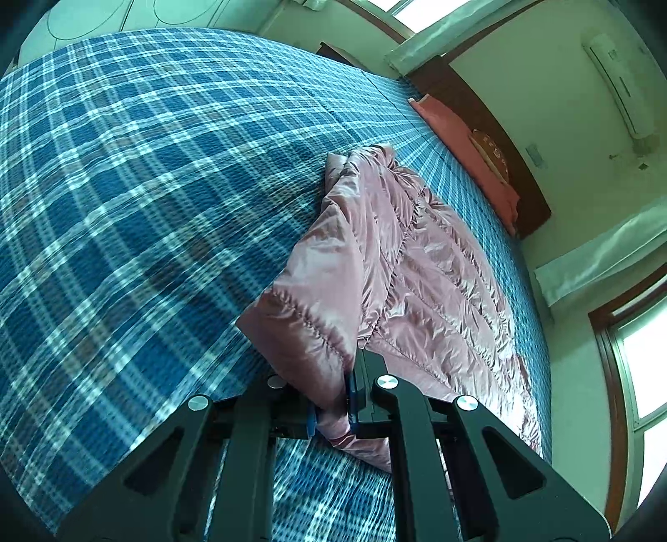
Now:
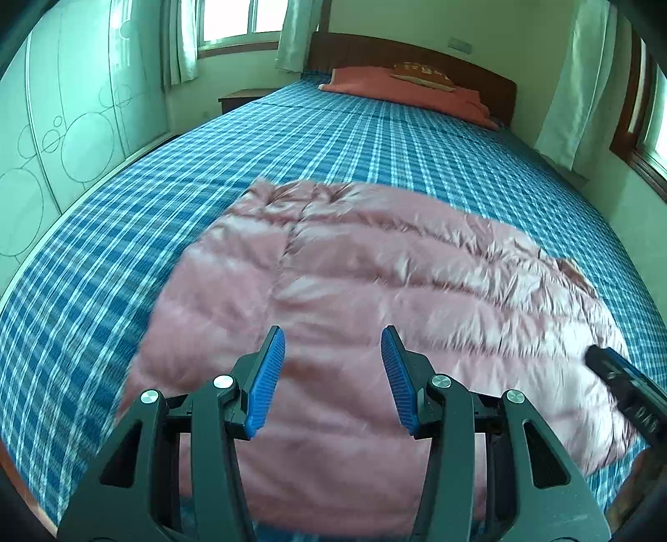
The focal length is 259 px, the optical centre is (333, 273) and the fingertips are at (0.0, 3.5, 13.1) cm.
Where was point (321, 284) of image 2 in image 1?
[430, 263]
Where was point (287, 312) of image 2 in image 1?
[407, 268]
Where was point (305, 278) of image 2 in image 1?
[422, 252]
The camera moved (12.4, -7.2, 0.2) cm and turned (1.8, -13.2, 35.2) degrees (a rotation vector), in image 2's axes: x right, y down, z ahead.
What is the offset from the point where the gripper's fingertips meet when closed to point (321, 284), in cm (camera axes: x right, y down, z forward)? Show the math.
Same point in image 1: (430, 263)
Lens distortion: small
Without the rotation = (430, 263) rotated by (-1.8, 13.2, -35.2) degrees = (476, 191)
Parallax in x = 476 - 321 = 155 px
Pixels from centre = 476 - 333 = 143 px
Depth = (focal length · move right - pixels from centre · move ahead) / parallax = (259 · 12.4 - 143 · 0.2) / 155 = (3211.6 - 28.6) / 155 = 3183 / 155 = 20.5 cm
Right of the camera = (x - centre x) · depth / focal length = (321 - 333) · 20.5 / 259 = -0.9 cm
Down from the camera = (y - centre y) · depth / focal length = (284 - 273) · 20.5 / 259 = 0.9 cm
From the fingertips = (right, down, depth) - fingertips = (-0.9, 0.9, 20.5) - (0.0, 3.5, 13.1) = (-0.9, -2.6, 7.4) cm
Between the fingers? no
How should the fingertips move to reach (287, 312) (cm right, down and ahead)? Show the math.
Same point in image 1: (407, 268)
Lens distortion: small
Without the rotation = (407, 268) rotated by (-1.8, 13.2, -35.2) degrees = (457, 211)
Parallax in x = 457 - 287 = 170 px
Pixels from centre = 457 - 333 = 124 px
Depth = (focal length · move right - pixels from centre · move ahead) / parallax = (259 · 12.4 - 124 · 0.2) / 170 = (3211.6 - 24.8) / 170 = 3186.8 / 170 = 18.7 cm
Right of the camera = (x - centre x) · depth / focal length = (287 - 333) · 18.7 / 259 = -3.3 cm
Down from the camera = (y - centre y) · depth / focal length = (312 - 273) · 18.7 / 259 = 2.8 cm
From the fingertips = (right, down, depth) - fingertips = (-3.3, 2.8, 18.7) - (0.0, 3.5, 13.1) = (-3.3, -0.7, 5.6) cm
Between the fingers? no
